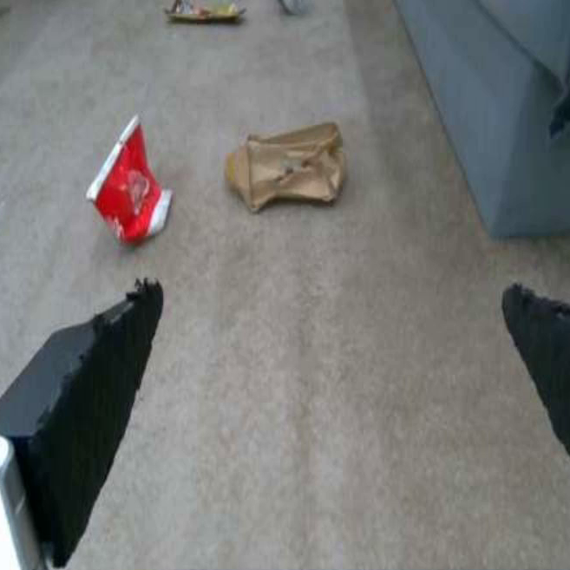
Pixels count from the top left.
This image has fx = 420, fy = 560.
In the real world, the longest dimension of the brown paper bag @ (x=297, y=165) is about seventeen centimetres.
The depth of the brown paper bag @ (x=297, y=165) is sixty centimetres.
